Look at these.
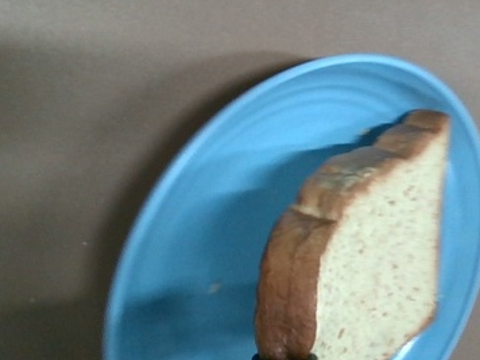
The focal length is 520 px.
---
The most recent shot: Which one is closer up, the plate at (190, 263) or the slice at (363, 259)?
the slice
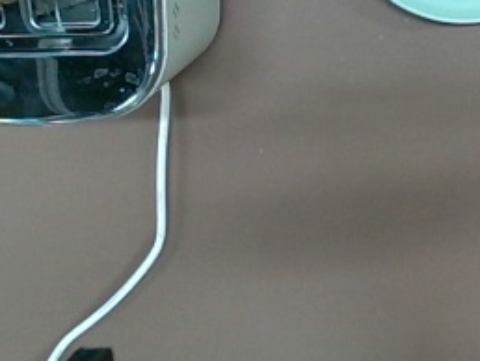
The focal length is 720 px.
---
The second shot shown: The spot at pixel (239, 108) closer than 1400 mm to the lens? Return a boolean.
true
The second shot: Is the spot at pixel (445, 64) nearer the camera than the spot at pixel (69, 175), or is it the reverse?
the spot at pixel (445, 64)
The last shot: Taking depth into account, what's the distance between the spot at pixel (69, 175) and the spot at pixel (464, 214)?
around 331 mm
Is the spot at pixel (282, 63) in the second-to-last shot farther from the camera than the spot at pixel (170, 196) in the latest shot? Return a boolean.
false
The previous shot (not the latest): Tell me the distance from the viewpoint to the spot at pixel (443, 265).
around 266 mm
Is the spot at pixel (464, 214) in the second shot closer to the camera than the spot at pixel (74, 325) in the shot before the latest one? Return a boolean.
false
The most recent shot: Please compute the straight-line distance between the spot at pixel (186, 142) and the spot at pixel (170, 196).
around 50 mm
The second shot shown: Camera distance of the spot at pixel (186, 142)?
around 611 mm
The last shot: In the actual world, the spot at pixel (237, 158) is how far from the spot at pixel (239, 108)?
around 43 mm
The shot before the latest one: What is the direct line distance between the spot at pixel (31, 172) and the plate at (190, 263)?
around 63 mm
